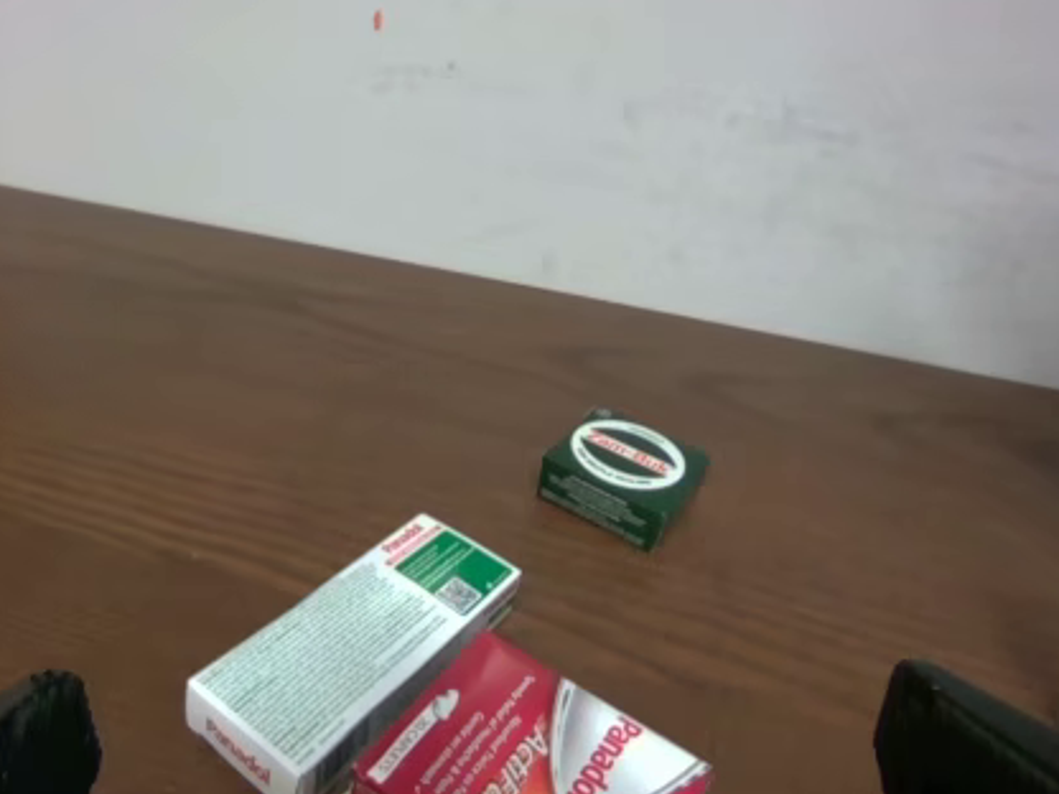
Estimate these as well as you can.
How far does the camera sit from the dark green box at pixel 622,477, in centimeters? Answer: 38.3 cm
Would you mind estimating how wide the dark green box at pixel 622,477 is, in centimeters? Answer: 6.5 cm
